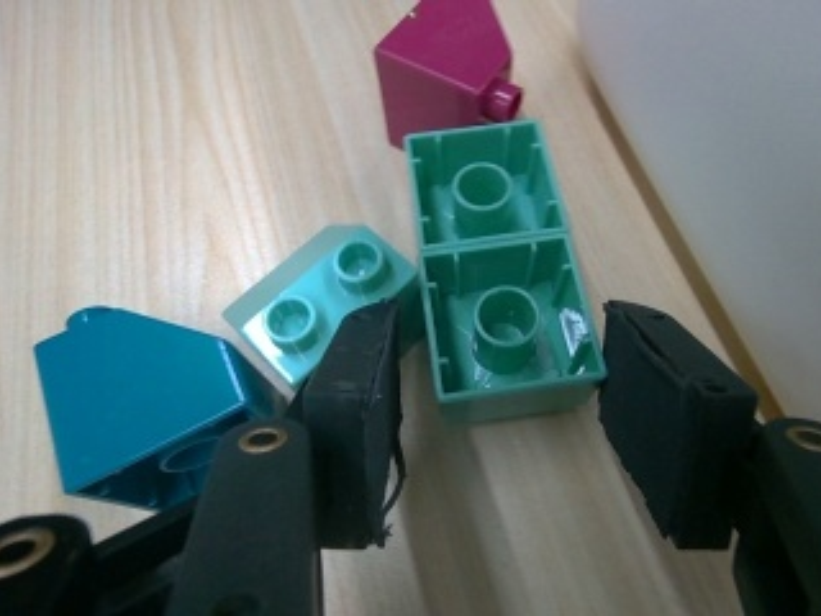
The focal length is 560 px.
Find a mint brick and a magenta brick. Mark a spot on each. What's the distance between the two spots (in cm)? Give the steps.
Mint brick: pixel (321, 301), depth ≈ 9.4 cm
Magenta brick: pixel (445, 60), depth ≈ 12.7 cm
Gap across the image ≈ 5.9 cm
Depth gap = 12.7 − 9.4 = 3.3 cm
Straight-line distance = √(gap across the image² + depth gap²) = √(5.9² + 3.3²) = 6.8 cm
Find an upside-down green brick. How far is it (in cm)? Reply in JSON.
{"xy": [501, 319], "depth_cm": 9.9}
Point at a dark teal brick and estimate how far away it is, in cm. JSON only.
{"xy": [142, 391], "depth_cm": 9.4}
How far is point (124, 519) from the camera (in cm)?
10.9
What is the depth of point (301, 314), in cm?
9.2
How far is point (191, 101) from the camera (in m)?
0.166
